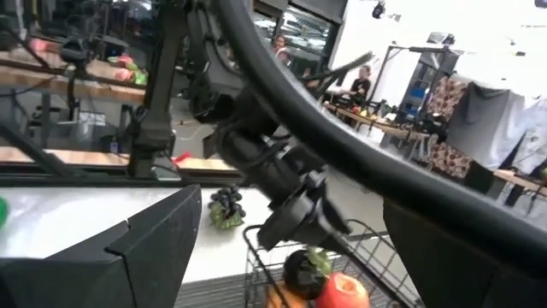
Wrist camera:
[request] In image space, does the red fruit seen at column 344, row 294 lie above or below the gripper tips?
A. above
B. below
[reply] B.
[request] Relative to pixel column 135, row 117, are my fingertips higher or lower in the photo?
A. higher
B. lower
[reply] B.
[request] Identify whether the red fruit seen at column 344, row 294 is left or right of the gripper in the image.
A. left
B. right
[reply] B.
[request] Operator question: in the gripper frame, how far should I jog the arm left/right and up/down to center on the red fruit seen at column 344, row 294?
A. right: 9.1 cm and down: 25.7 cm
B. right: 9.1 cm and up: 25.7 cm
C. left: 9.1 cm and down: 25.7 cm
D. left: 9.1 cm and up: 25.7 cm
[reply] A.
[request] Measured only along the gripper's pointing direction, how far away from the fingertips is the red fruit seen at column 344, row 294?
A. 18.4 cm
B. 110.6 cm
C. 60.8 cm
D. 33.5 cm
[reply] A.
